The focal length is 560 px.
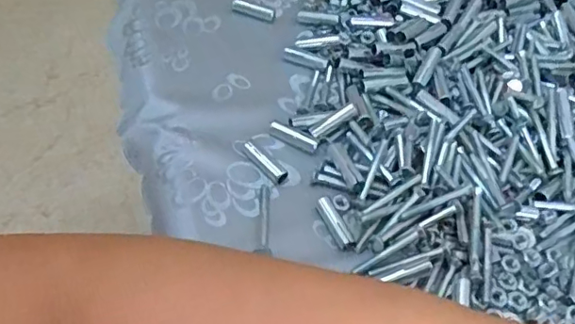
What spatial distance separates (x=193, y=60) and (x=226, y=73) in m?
0.031

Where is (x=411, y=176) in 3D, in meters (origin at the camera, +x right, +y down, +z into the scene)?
(0.088, 0.010, 0.399)

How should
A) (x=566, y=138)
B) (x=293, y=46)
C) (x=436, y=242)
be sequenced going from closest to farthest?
(x=436, y=242) → (x=566, y=138) → (x=293, y=46)

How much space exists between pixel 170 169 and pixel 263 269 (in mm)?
137

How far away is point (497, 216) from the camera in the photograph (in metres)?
0.393

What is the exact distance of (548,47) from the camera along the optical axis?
1.655 ft

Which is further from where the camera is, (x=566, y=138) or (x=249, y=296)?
(x=566, y=138)

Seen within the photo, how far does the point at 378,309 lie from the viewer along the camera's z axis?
0.276 meters

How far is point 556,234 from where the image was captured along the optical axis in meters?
0.406

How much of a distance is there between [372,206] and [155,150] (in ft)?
0.538

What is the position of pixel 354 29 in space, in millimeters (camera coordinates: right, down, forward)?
(61, -119, 503)

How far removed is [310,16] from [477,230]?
0.251 meters

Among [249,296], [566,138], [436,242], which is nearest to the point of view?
[249,296]

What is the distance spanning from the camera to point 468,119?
1.408ft

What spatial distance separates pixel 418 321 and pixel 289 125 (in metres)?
0.199

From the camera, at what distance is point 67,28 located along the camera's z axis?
145.1 centimetres

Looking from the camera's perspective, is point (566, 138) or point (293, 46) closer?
point (566, 138)

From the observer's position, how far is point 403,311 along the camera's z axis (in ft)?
0.897

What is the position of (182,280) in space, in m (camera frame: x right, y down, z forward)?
(-0.054, 0.061, 0.287)

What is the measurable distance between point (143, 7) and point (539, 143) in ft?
1.172

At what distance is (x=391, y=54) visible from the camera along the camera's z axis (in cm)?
47.2

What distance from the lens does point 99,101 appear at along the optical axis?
4.423 ft

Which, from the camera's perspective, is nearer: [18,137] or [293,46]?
[293,46]
